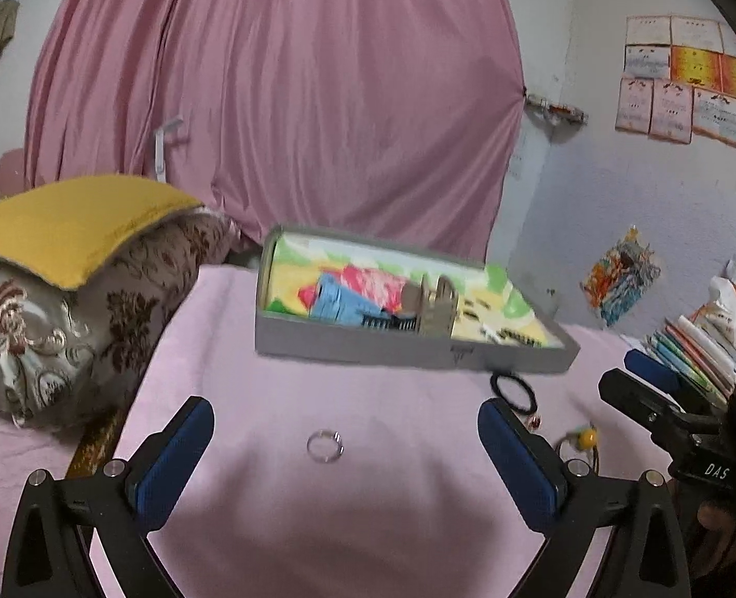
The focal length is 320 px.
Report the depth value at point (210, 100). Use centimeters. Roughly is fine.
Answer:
101 cm
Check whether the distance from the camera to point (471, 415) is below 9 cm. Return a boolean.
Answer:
false
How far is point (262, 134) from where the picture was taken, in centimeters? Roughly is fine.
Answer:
113 cm
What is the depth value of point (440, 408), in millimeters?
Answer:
226 mm
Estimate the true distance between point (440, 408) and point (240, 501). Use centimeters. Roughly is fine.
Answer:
16 cm
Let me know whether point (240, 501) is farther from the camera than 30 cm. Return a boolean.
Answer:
false
